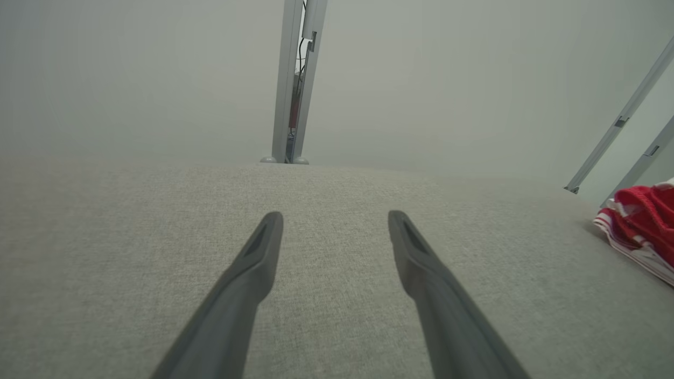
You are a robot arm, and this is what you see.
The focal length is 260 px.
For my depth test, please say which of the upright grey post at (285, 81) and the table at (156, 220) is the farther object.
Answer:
the upright grey post
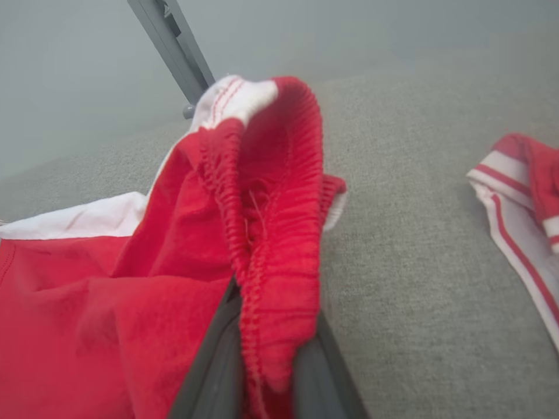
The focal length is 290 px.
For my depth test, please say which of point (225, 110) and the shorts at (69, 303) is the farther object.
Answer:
the shorts at (69, 303)
